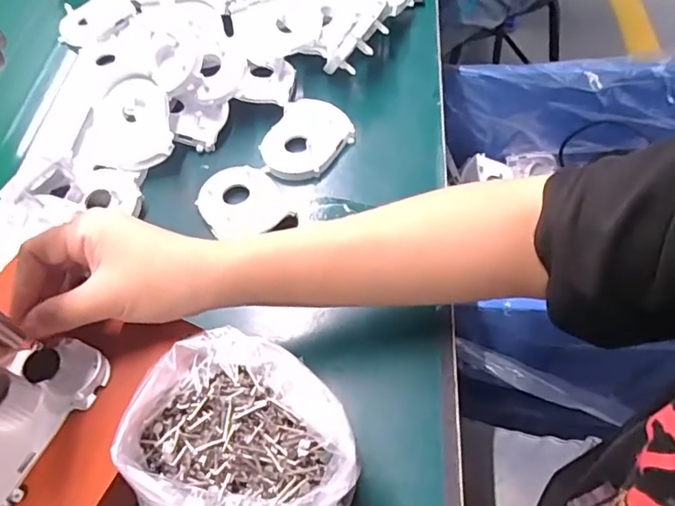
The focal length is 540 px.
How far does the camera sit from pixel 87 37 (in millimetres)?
588

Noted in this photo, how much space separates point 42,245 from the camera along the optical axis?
288 millimetres

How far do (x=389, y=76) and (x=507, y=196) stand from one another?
0.831ft

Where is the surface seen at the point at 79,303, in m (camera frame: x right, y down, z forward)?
(-0.137, 0.027, 0.285)

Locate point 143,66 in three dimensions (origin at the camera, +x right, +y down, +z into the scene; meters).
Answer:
(-0.171, -0.165, 0.477)

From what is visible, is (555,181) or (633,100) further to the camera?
(633,100)

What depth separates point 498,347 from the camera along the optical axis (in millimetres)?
624

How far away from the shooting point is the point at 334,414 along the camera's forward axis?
0.262 metres

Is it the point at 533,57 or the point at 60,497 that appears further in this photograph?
the point at 533,57

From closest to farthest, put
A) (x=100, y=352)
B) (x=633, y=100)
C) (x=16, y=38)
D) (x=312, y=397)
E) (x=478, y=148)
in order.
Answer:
(x=312, y=397), (x=100, y=352), (x=633, y=100), (x=478, y=148), (x=16, y=38)

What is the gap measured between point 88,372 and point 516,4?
102.4cm

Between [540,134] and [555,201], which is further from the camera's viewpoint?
[540,134]

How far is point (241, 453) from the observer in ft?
0.858

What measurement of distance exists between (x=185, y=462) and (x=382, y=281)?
0.490 feet

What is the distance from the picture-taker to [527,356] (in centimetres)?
61.9

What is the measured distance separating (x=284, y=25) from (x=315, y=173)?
0.551ft

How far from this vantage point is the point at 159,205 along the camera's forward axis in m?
0.465

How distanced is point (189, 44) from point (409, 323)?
0.303 m

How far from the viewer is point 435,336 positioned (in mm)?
384

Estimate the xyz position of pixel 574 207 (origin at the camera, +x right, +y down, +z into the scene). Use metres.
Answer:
(0.133, -0.026, 0.305)

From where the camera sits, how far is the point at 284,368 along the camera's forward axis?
0.285m

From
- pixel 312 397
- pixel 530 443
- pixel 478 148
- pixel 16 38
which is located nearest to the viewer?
pixel 312 397

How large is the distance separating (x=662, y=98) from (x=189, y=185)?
664 millimetres
